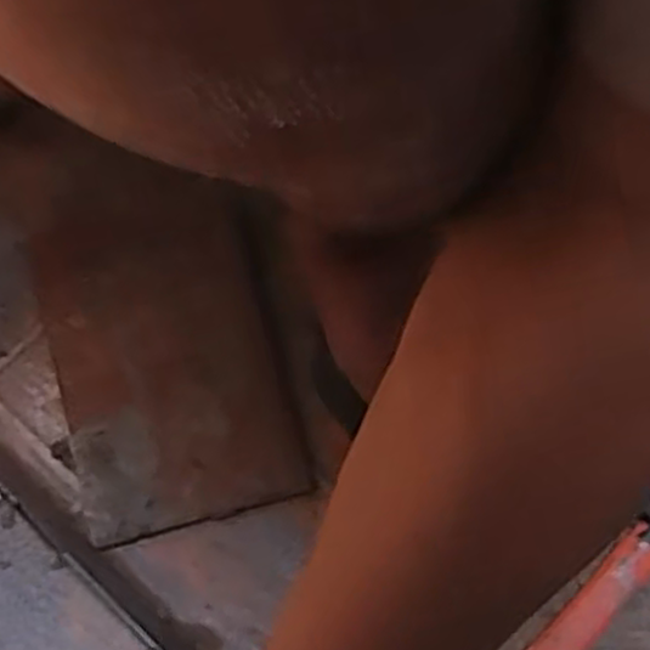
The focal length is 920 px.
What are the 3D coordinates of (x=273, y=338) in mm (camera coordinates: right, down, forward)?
(-30, 11, 564)

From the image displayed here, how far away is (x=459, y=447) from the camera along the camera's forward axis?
0.251 m

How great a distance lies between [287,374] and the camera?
0.559 metres

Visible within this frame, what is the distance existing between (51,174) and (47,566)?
0.276 meters

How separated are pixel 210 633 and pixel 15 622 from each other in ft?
0.359

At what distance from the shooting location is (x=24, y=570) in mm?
442

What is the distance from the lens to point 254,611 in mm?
502

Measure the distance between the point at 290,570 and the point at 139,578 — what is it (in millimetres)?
85

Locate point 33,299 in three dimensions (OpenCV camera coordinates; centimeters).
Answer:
(-17.5, -1.2, 58.6)

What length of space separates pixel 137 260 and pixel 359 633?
378 mm

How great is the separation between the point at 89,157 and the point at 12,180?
49 mm

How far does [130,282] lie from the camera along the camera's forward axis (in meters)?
0.587

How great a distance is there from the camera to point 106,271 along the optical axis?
0.591 meters

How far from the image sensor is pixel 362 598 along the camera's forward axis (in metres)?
0.262

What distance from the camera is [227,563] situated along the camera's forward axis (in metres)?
0.513

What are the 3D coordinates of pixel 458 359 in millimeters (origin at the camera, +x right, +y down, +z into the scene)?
(38, 10, 263)

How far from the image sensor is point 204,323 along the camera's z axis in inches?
22.61
